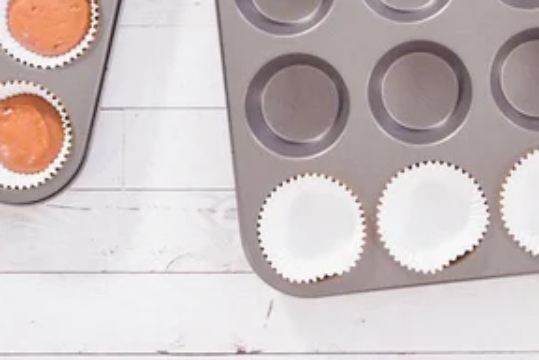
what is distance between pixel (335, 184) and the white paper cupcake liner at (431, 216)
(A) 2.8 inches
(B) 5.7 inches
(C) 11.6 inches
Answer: (A)
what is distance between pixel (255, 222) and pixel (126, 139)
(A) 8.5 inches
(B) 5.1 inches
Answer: (B)
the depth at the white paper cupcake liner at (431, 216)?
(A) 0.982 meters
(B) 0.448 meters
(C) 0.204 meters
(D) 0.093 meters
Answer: (A)
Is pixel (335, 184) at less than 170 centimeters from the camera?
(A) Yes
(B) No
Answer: (A)
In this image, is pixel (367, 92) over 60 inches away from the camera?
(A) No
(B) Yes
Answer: (A)
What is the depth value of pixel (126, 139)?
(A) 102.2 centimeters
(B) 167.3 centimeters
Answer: (A)
